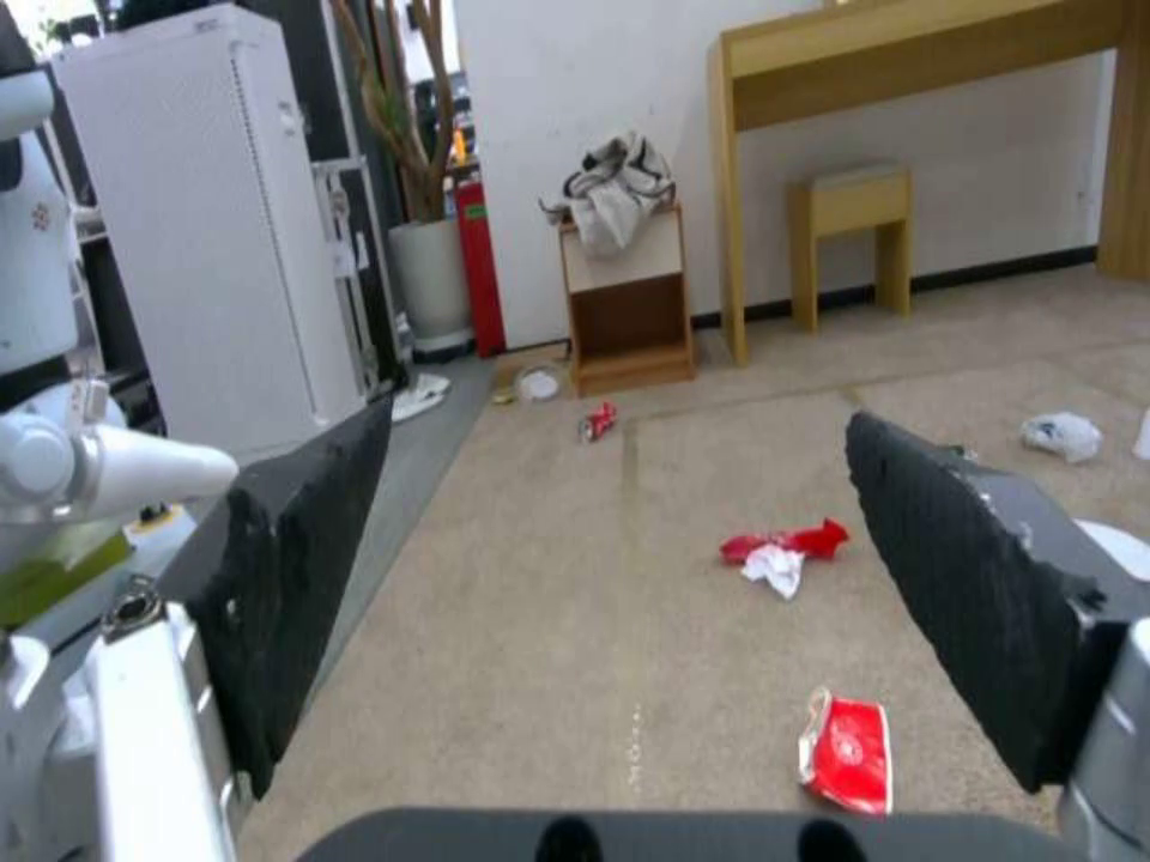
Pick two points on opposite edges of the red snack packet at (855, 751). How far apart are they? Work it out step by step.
True span ≈ 10.8 cm
Endpoints: (798, 751), (890, 751)
Span in pixels = 890 - 798 = 92 px
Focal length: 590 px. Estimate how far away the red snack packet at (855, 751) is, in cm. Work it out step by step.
Distance = focal length · true span / span in pixels = 590 · 10.8 / 92 = 69.3 cm
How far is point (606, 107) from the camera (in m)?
2.25
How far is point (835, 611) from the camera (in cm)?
94.3
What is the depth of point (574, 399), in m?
1.98
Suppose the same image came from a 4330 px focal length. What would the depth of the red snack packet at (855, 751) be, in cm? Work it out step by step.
Distance = focal length · true span / span in pixels = 4330 · 10.8 / 92 = 508.3 cm
